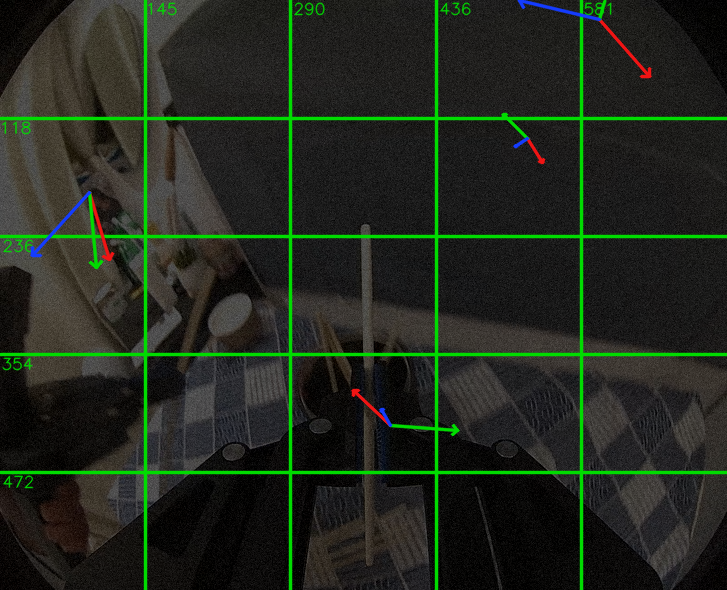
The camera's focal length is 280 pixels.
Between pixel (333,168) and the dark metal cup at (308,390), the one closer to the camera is the dark metal cup at (308,390).
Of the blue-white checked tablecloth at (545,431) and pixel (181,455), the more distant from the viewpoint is pixel (181,455).
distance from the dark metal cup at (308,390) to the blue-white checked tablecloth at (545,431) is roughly 11.8 inches
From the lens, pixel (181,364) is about 19.6 inches away.
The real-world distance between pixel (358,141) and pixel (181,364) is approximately 21.3 inches.
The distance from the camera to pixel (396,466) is 2.6 inches.
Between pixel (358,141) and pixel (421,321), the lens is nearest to pixel (358,141).
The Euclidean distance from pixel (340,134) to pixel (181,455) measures 21.9 inches.
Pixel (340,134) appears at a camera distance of 11.7 inches.
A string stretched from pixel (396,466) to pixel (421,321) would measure 16.4 inches.
